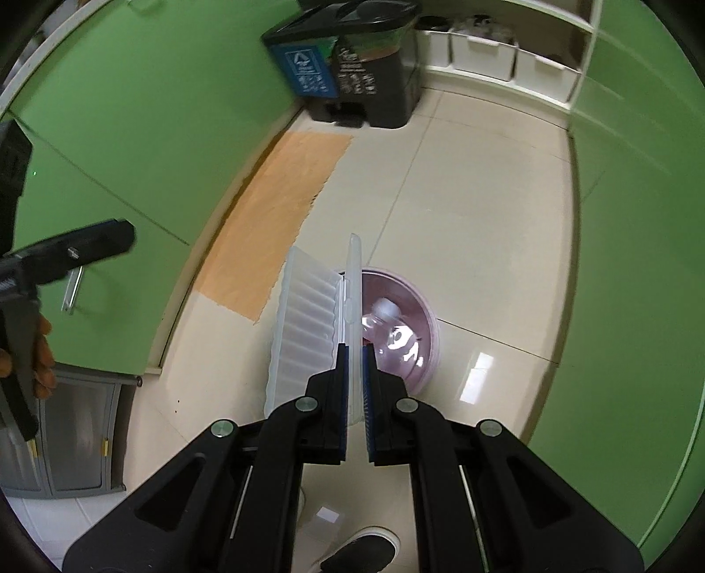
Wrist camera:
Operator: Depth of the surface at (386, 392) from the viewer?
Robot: 8.9 centimetres
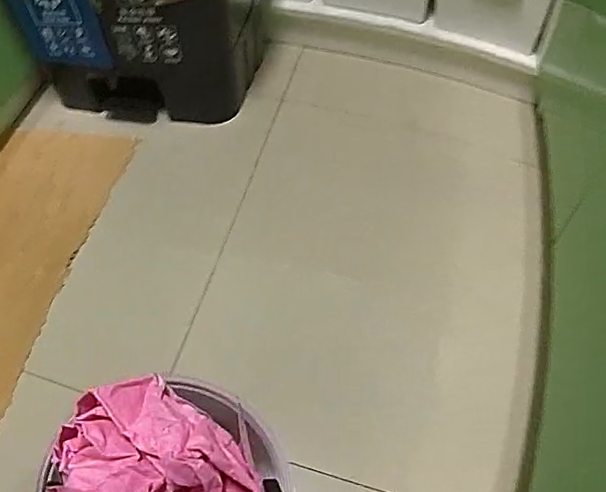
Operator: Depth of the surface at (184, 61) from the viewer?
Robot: 80.2 centimetres
